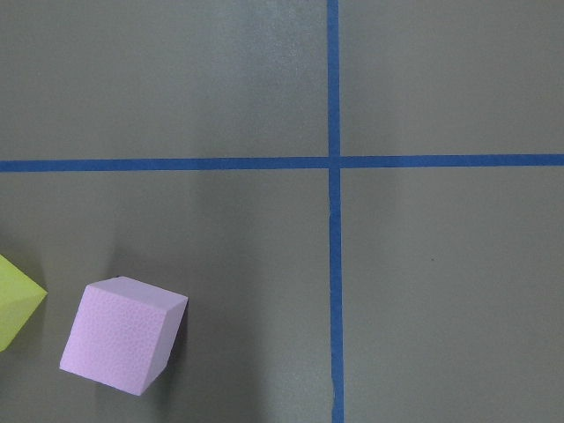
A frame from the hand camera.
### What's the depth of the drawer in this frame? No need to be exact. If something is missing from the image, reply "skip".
skip

